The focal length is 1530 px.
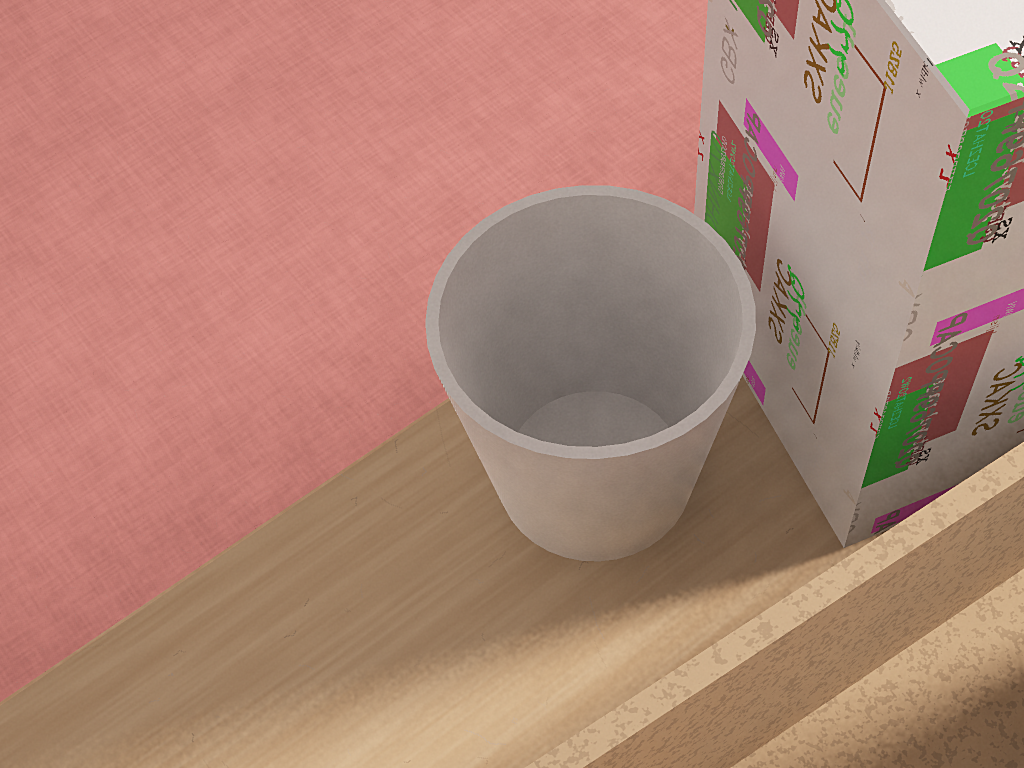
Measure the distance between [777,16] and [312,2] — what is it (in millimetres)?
1557

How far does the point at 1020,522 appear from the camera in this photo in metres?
0.349

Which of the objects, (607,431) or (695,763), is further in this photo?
(607,431)

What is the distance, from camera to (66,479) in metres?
1.477

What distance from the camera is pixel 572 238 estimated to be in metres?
0.377

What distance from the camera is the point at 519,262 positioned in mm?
377

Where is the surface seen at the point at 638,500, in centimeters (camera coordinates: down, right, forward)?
(2.7, 3.0, 35.9)

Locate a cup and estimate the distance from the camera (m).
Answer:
(591, 360), 0.412 m

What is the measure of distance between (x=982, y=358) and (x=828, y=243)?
4.3 cm

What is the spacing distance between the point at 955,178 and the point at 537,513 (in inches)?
5.65

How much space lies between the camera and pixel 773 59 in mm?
323

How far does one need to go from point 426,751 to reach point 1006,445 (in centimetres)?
16.3

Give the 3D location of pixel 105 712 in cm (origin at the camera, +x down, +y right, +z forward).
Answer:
(8.3, -10.3, 38.5)

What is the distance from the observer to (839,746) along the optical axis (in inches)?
14.42

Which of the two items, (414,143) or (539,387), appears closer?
(539,387)

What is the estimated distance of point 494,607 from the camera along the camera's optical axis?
0.394 metres

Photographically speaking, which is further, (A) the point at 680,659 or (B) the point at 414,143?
(B) the point at 414,143

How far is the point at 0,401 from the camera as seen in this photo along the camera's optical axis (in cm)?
152.9
